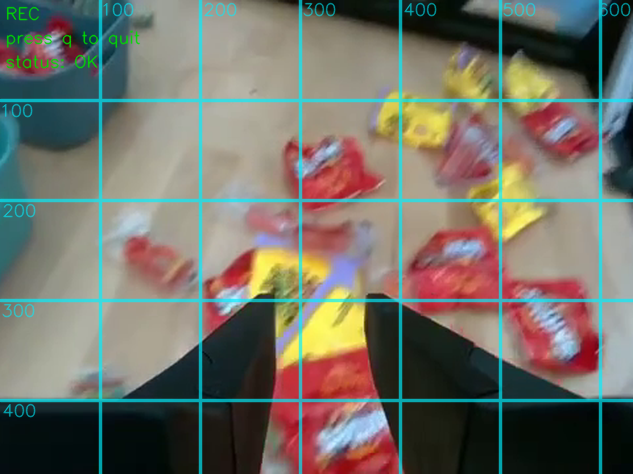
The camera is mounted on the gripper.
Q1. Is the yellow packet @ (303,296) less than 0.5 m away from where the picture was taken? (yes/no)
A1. yes

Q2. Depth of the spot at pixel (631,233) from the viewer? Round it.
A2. 0.41 m

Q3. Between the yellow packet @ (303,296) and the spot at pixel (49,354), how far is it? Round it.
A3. 0.16 m

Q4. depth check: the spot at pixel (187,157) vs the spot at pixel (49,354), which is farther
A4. the spot at pixel (187,157)

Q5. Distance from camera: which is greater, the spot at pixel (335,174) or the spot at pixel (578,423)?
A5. the spot at pixel (335,174)

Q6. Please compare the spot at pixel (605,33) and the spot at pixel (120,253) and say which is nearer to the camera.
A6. the spot at pixel (120,253)

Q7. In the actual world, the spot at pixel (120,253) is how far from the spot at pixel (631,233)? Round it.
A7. 0.45 m

